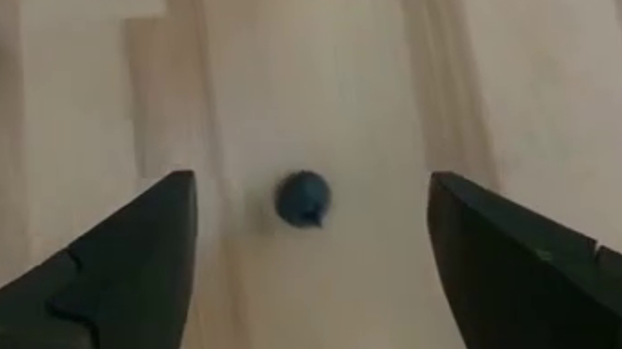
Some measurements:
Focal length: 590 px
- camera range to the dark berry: 16.1 centimetres
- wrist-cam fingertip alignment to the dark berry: left 0.2 centimetres, down 2.7 centimetres
